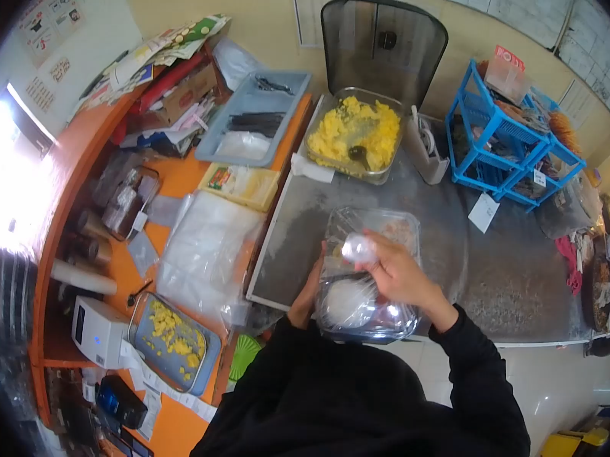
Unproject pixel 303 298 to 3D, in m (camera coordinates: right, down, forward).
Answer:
(-0.004, 0.128, 0.419)

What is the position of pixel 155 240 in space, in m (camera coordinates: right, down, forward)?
(-0.507, 0.040, 0.682)

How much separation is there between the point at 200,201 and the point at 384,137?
590mm

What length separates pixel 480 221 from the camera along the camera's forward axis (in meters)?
0.586

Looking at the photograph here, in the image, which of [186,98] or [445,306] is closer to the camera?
[445,306]

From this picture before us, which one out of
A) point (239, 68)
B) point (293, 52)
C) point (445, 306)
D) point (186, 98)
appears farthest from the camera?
point (239, 68)

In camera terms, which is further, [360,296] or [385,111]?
[385,111]

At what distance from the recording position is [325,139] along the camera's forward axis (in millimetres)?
688

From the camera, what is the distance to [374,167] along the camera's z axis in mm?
642

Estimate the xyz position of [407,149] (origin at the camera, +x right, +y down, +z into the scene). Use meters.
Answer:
(0.330, -0.258, 0.683)

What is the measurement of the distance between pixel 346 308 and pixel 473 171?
659 mm

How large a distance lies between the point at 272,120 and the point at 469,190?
71.1cm

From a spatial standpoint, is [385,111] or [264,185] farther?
[385,111]

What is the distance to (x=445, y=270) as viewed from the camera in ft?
1.818

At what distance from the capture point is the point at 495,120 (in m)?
0.375

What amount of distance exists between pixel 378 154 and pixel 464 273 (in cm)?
43.6

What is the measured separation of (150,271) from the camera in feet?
2.132

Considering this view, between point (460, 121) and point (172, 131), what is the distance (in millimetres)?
1025

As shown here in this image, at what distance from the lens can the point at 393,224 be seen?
1.323 ft

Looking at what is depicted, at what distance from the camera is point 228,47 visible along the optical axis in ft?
2.396

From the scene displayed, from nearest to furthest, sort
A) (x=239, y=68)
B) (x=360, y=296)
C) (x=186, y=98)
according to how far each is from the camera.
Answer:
(x=360, y=296) < (x=186, y=98) < (x=239, y=68)

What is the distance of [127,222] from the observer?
652 mm

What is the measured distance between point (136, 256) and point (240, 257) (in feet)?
1.330
